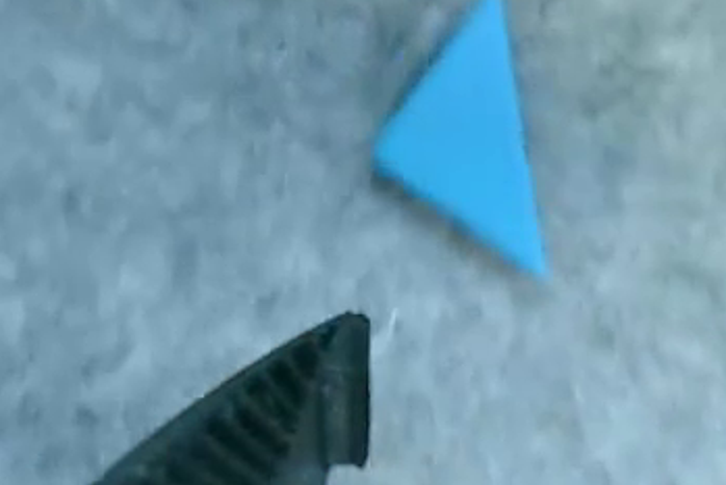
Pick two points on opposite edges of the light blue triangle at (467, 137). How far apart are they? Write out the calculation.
True span ~ 2.7 cm
Endpoints: (373, 153), (522, 128)
Span in pixels = sqrt((522 - 373)**2 + (153 - 128)**2) = 151 px
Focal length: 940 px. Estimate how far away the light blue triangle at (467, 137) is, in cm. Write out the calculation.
Distance from the camera = focal length * true span / span in pixels = 940 * 2.7 / 151 = 16.8 cm
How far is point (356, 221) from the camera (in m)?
0.172
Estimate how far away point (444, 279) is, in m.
0.172
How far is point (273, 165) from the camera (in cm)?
17.2
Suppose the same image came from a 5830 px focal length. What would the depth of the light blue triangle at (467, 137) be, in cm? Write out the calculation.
Distance from the camera = focal length * true span / span in pixels = 5830 * 2.7 / 151 = 104.2 cm
